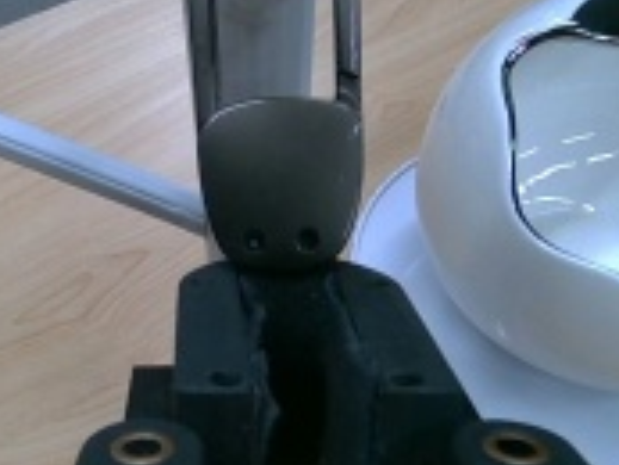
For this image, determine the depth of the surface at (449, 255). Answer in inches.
10.1 inches.
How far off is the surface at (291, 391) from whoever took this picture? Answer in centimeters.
Roughly 10.8 centimeters from the viewpoint.
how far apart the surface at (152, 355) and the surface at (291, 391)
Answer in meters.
About 0.189 meters apart.
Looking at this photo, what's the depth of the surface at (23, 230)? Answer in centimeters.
Close to 32.4 centimeters.
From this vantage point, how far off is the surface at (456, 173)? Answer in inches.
Roughly 9.5 inches from the viewpoint.
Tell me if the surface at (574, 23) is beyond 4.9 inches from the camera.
yes
